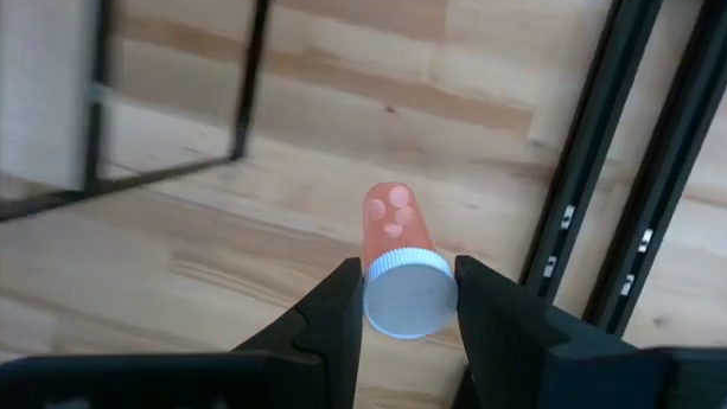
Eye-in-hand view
Q: Tell me how far into the scene the pink medicine bottle at <393, 218> sits, measured from the camera. Answer in cm. A rough figure will do.
A: 13 centimetres
Q: Point <386, 338> vs point <641, 215>, which is nearer the lens?
A: point <641, 215>
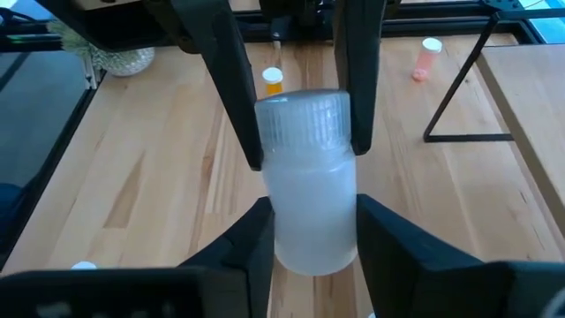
Q: Tell me how far into the scene the white bottle at <308, 177> sits, measured from the camera. Answer in cm. A rough figure will do.
A: 9 centimetres
Q: Point <290, 247> vs point <53, 142>, which is nearer the lens?
A: point <290, 247>
